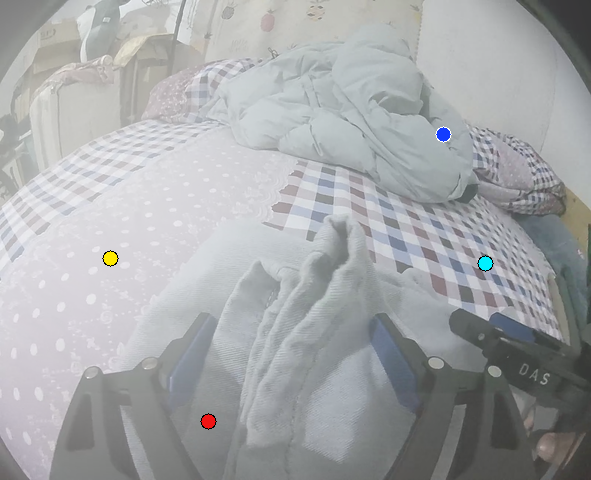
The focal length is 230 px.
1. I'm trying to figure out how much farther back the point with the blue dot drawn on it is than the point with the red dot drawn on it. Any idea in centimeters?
about 26.0 centimetres
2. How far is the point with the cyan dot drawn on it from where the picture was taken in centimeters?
about 26.6 centimetres
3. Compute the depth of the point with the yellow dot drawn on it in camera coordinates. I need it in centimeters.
about 14.2 centimetres
